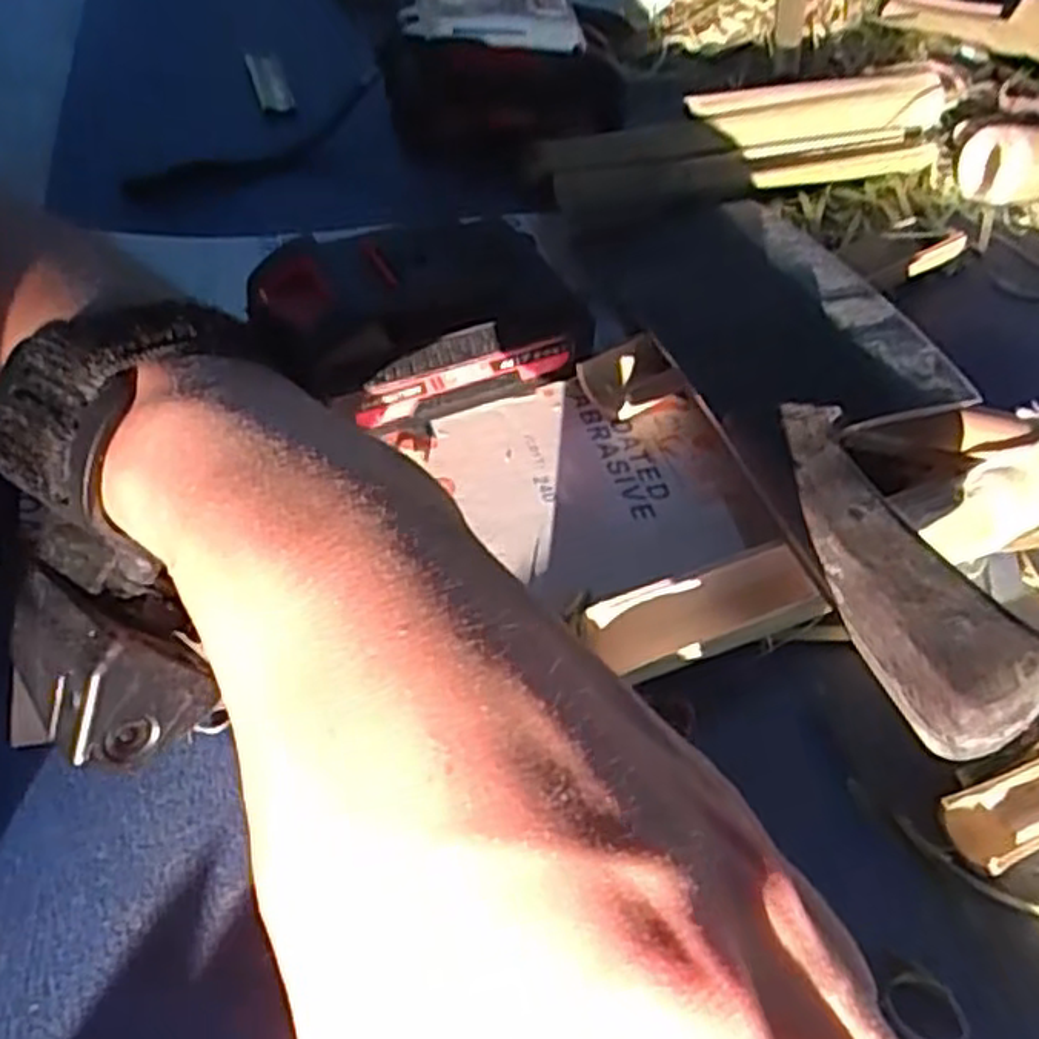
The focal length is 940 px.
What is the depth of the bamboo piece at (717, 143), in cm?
46.4
